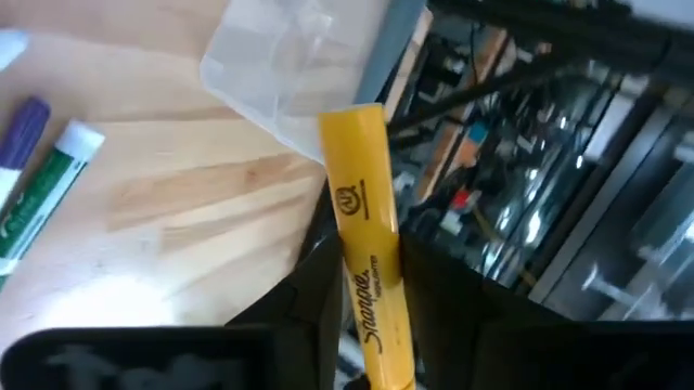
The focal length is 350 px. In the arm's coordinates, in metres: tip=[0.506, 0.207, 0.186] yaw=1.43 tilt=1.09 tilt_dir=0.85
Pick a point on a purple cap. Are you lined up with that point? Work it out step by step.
Purple cap: at (29, 119)
Spot straight below the gripper: (44, 73)
Gap right in the picture ≈ -0.019 m
Gap up in the picture ≈ -0.013 m
Picture right, in the arm's axes = (cos(yaw), sin(yaw)) = (cos(1.43), sin(1.43)) = (0.140, 0.990)
Picture up, in the arm's axes = (-sin(yaw), cos(yaw)) = (-0.990, 0.140)
Move = gap right · picture right + gap up · picture up = -0.019 · (0.140, 0.990) + (-0.013) · (-0.990, 0.140) = (0.010, -0.021) m
Target = tip + move = (0.506, 0.207) + (0.010, -0.021) = (0.516, 0.186) m
Distance to move = √(0.010² + (-0.021)²) = 0.023 m
Lined up (within 0.02 m)? 0.023 ≥ 0.02, so no
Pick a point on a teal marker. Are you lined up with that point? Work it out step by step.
Teal marker: at (80, 141)
Spot straight below the gripper: (44, 73)
Gap right in the picture ≈ -0.009 m (measured in the arm's xy plane; from this camera angle, the point appears right of the landing spot)
Gap up in the picture ≈ -0.032 m
Picture right, in the arm's axes = (cos(yaw), sin(yaw)) = (cos(1.43), sin(1.43)) = (0.140, 0.990)
Picture up, in the arm's axes = (-sin(yaw), cos(yaw)) = (-0.990, 0.140)
Move = gap right · picture right + gap up · picture up = -0.009 · (0.140, 0.990) + (-0.032) · (-0.990, 0.140) = (0.030, -0.013) m
Target = tip + move = (0.506, 0.207) + (0.030, -0.013) = (0.536, 0.194) m
Distance to move = √(0.030² + (-0.013)²) = 0.033 m
Lined up (within 0.02 m)? 0.033 ≥ 0.02, so no
